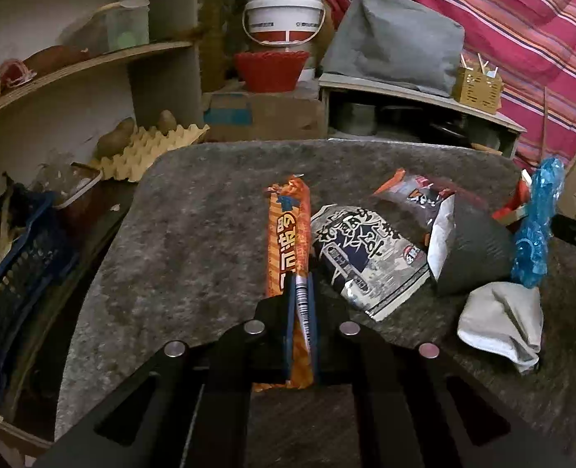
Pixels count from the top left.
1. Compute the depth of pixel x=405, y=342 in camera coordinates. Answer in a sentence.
From the lens, pixel x=405, y=342 is about 16.2 cm away.
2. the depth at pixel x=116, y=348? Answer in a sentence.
Looking through the camera, pixel x=116, y=348 is about 15.1 cm away.
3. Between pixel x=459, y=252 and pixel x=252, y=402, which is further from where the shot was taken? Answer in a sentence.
Ranking pixel x=252, y=402 and pixel x=459, y=252 by depth, the farther comes out as pixel x=459, y=252.
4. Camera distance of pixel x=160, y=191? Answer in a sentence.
The estimated depth of pixel x=160, y=191 from the camera is 30.4 cm.
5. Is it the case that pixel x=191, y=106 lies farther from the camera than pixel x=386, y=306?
yep
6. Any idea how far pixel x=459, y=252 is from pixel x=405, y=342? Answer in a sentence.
The estimated distance from pixel x=405, y=342 to pixel x=459, y=252 is 8.0 cm.
